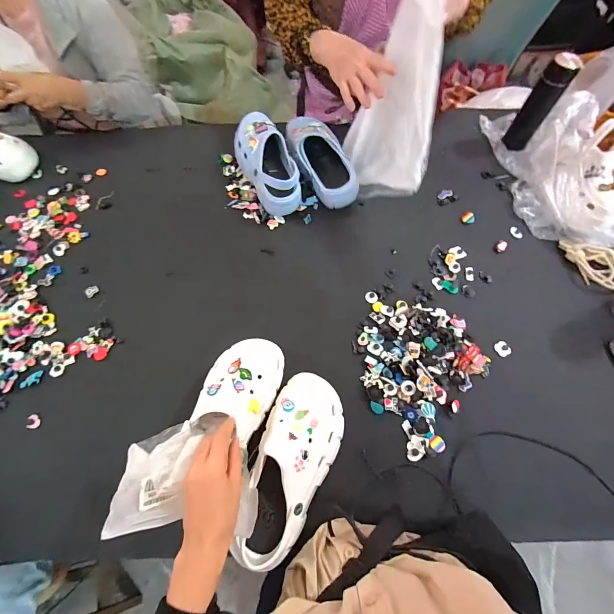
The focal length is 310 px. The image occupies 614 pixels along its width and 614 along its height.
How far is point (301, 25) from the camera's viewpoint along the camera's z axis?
0.62 meters

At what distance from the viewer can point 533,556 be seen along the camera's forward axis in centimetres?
109.0

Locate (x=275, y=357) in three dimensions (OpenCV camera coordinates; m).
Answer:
(-0.055, 0.086, 0.533)

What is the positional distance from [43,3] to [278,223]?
0.75 metres

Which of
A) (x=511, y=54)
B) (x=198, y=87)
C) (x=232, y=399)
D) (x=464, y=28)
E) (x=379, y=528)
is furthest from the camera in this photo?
(x=198, y=87)

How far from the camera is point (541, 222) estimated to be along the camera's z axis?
69.7 centimetres

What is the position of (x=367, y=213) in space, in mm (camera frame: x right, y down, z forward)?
(141, -221, 726)

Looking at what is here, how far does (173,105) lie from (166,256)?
74.0 centimetres

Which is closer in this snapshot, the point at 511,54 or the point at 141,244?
the point at 141,244

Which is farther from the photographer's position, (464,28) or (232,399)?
(464,28)

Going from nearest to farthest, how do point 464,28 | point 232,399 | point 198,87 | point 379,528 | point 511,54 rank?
point 379,528 → point 232,399 → point 464,28 → point 511,54 → point 198,87

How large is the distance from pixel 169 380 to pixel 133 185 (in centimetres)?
50.5

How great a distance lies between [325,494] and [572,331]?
55.1 centimetres

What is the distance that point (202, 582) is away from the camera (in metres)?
0.31

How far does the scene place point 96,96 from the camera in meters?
0.76

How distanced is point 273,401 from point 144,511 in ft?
0.72

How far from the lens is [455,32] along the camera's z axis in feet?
1.94

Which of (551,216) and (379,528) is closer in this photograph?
(379,528)

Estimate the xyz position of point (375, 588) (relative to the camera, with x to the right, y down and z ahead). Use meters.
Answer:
(0.069, 0.283, 0.318)

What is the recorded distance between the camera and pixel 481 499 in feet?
1.62

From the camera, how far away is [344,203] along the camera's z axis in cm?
69.6

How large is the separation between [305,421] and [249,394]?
0.307 feet

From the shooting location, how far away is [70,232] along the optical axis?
2.313 ft
